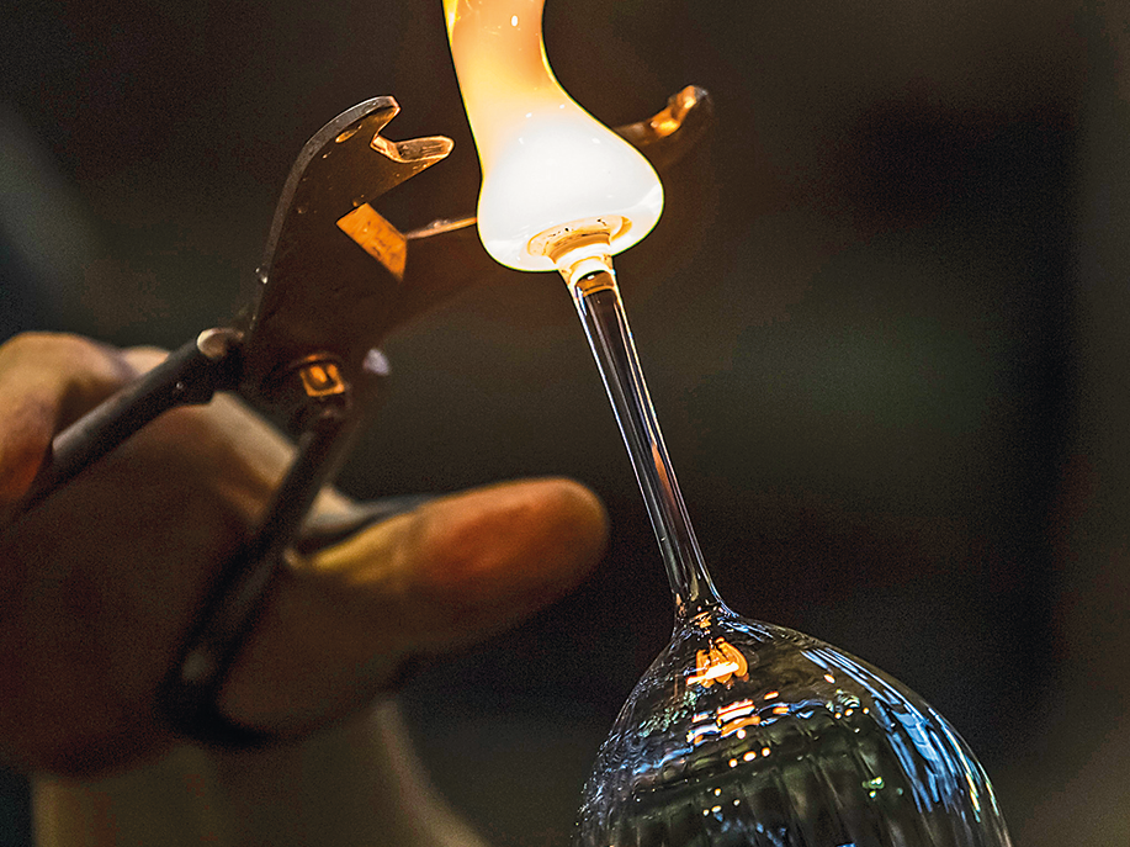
Query: Distance of the metal tool near (245, 359) from the lens? (in cm)
Result: Estimated at 28.4 centimetres.
Query: Along the viewing direction, how far away is the glass stem near (642, 432)? (in cm)
Result: I'd say 26.4 centimetres.
Query: the depth at the molten glass near (512, 58)? (in cm)
Result: 26.8 centimetres.
Query: what length is the glass stem near (642, 432)
(in cm)
Result: About 5.5 centimetres, I think.
